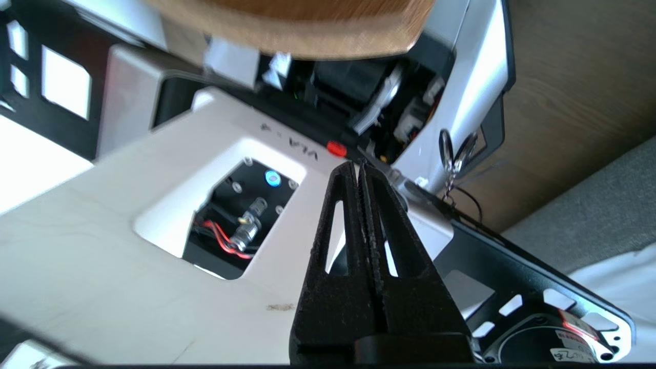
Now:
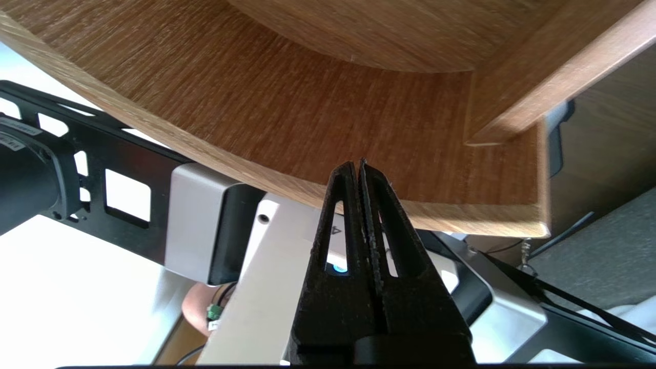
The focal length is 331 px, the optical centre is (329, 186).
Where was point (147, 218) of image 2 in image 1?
[83, 112]
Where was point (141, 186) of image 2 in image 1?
[80, 71]
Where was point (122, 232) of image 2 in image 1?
[56, 125]
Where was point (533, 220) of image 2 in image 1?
[399, 25]
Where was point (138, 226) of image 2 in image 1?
[74, 119]
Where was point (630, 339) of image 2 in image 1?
[526, 260]
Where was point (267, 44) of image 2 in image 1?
out of view
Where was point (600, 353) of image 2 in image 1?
[500, 274]
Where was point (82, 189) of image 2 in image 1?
[15, 69]
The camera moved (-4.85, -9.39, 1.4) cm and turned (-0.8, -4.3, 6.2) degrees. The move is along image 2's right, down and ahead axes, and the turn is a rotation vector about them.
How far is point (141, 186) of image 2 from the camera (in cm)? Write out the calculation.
In image 1: (80, 71)
Lens distortion: small
With the camera's turn undone = (80, 71) rotated by (0.8, 4.3, -6.2) degrees = (105, 97)
Parallax in y = 97 − 186 = -89 px
Pixels from centre = 97 − 186 = -89 px
Depth = (focal length × move down − pixels from centre × move ahead) / parallax = (331 × (-9.39) − (-89) × 1.4) / (-89) = (-3108.09 − (-124.6)) / (-89) = -2983.49 / (-89) = 33.5 cm
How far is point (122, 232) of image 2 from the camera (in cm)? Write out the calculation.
In image 1: (56, 125)
Lens distortion: small
With the camera's turn undone = (56, 125) rotated by (0.8, 4.3, -6.2) degrees = (90, 151)
Parallax in y = 151 − 232 = -81 px
Pixels from centre = 151 − 186 = -35 px
Depth = (focal length × move down − pixels from centre × move ahead) / parallax = (331 × (-9.39) − (-35) × 1.4) / (-81) = (-3108.09 − (-49)) / (-81) = -3059.09 / (-81) = 37.8 cm
